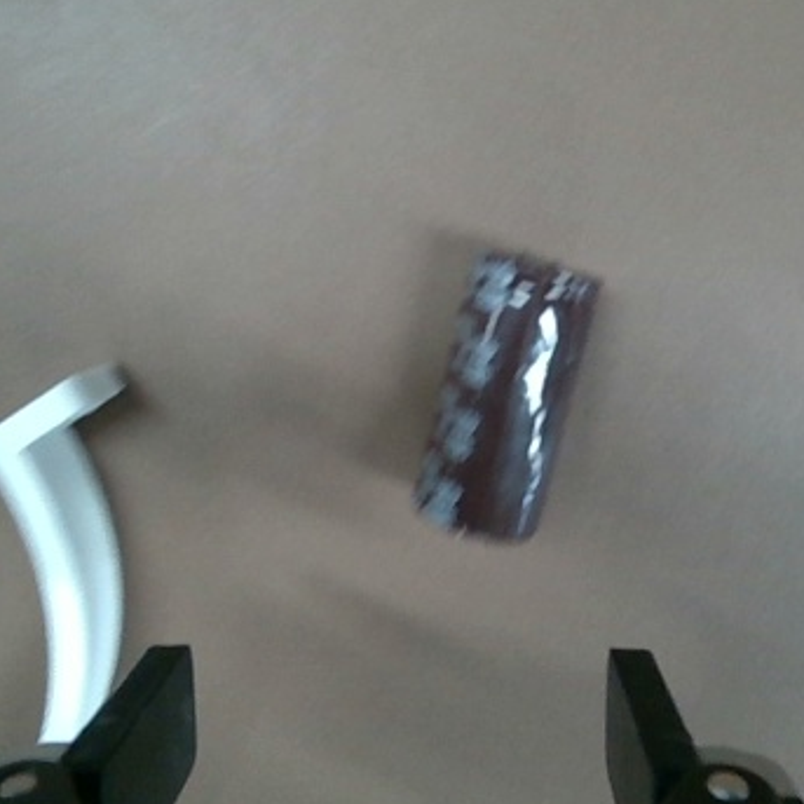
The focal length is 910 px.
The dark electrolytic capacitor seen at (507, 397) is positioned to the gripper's right.
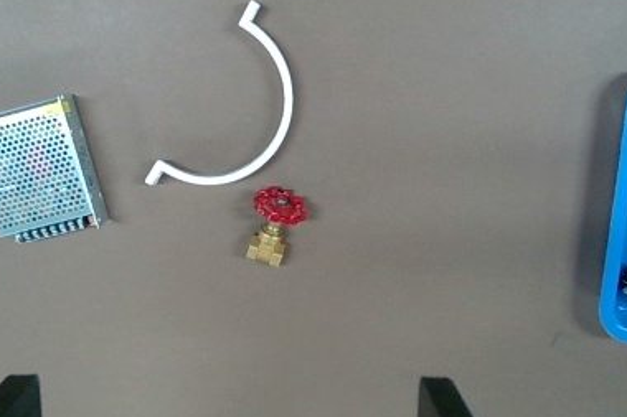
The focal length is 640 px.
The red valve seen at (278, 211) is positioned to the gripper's right.
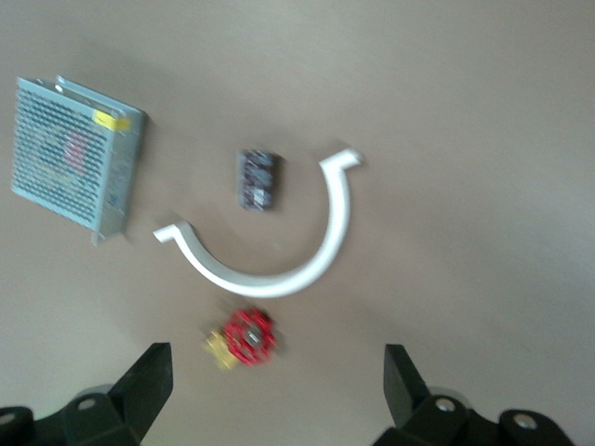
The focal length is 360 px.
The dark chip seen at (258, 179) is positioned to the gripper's left.
